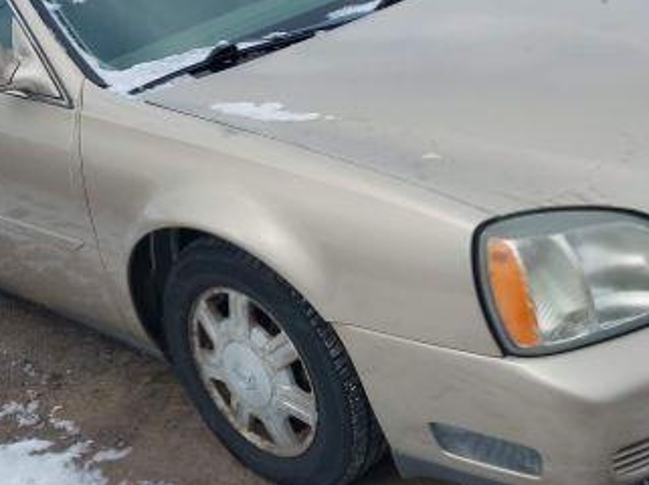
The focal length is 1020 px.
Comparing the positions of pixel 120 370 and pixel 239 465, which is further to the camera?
pixel 120 370

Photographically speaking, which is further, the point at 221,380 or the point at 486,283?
the point at 221,380

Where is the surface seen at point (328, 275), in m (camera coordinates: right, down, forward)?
(0.01, 0.07, 2.18)

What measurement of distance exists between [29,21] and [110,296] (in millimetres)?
798

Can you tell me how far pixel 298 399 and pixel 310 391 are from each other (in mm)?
46

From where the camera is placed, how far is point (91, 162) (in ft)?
8.84

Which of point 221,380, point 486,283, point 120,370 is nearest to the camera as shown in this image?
point 486,283

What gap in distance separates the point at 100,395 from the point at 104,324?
0.33m

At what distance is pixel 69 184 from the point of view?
9.18ft

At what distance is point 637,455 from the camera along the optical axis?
79.7 inches

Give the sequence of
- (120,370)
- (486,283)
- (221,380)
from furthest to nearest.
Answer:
1. (120,370)
2. (221,380)
3. (486,283)

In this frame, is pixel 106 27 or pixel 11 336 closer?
pixel 106 27

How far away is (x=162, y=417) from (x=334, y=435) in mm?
900

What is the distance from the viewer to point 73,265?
2981 millimetres

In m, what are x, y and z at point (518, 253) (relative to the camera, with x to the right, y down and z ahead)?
(0.37, 0.02, 1.97)

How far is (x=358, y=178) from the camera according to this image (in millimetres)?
2142

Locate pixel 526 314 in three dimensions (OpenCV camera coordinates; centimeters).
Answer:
(39, 14, 198)

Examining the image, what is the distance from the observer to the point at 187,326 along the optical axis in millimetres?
2689

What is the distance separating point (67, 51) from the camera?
2.77 meters

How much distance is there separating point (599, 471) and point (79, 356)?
207cm

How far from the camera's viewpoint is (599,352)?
196 centimetres

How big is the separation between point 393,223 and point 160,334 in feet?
3.64

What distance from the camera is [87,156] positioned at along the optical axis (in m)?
2.70
